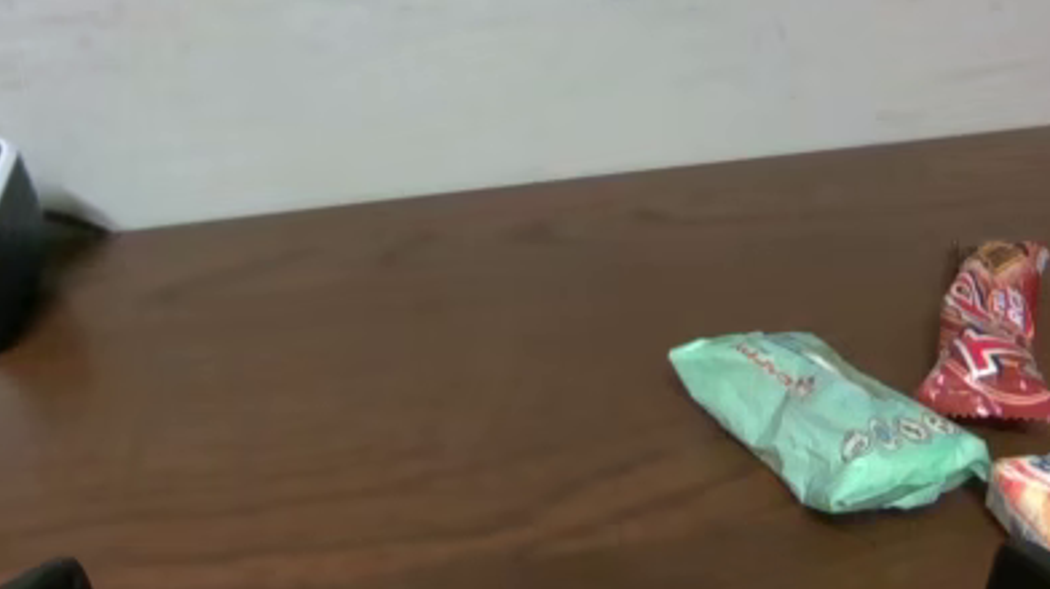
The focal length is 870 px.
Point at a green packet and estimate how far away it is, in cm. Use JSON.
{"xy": [863, 453], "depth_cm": 31.1}
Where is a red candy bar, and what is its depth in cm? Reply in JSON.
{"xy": [981, 384], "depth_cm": 35.4}
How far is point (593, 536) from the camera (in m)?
0.324
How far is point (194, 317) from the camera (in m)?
0.483
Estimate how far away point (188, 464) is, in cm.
37.5
